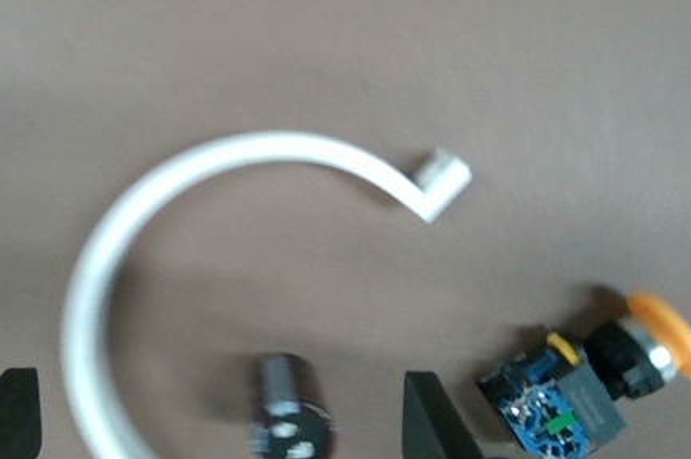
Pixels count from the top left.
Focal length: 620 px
[request] What is the lateral distance, with direction, from the gripper tips to the white curved clip @ (110, 236)?
[reply] 4 centimeters left, more or less.
[request] Please say if the capacitor @ (289, 416) is on the left or right of the tool.
[reply] Right, judging by the image.
[request] how much further forward from fingertips to the capacitor @ (289, 416)
[reply] Approximately 4 centimeters.
[request] in gripper frame, up/down to the white curved clip @ (110, 236)?
[reply] Estimate: 3 centimeters up.
[request] Which vertical way does the arm shift, in its camera's picture, to aim straight at the capacitor @ (289, 416)?
[reply] Camera frame says down.
